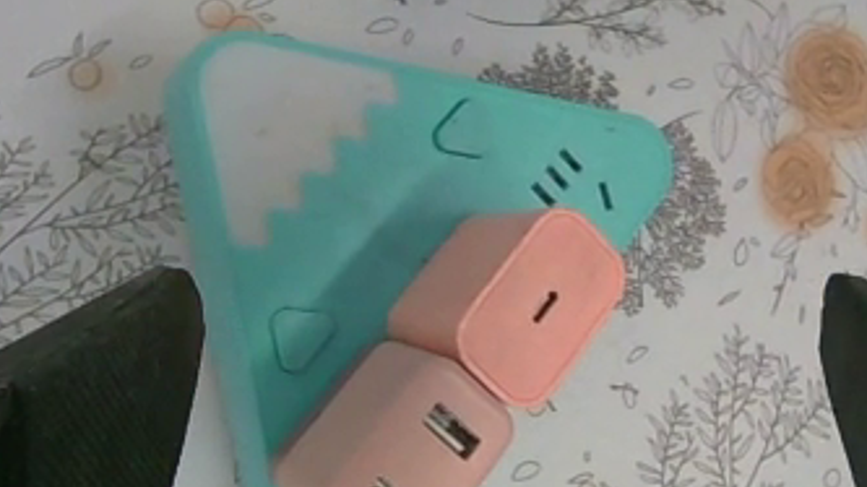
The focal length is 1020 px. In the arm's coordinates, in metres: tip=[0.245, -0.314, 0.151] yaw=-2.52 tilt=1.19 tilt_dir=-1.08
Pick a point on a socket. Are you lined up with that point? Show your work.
Socket: pixel (342, 175)
Where the gripper would land if lowered straight down: (405, 346)
Error right in the image ≈ -0.011 m
Error up in the image ≈ 0.043 m
Image right, in the arm's axes = (cos(yaw), sin(yaw)) = (cos(-2.52), sin(-2.52)) = (-0.813, -0.582)
Image up, in the arm's axes = (-sin(yaw), cos(yaw)) = (0.582, -0.813)
Move = error right × image right + error up × image up = -0.011 × (-0.813, -0.582) + 0.043 × (0.582, -0.813) = (0.034, -0.029) m
Goal = tip + move = (0.245, -0.314) + (0.034, -0.029) = (0.279, -0.343) m
Distance to move = √(0.034² + (-0.029)²) = 0.045 m
Lined up (within 0.02 m)? 0.045 ≥ 0.02, so no
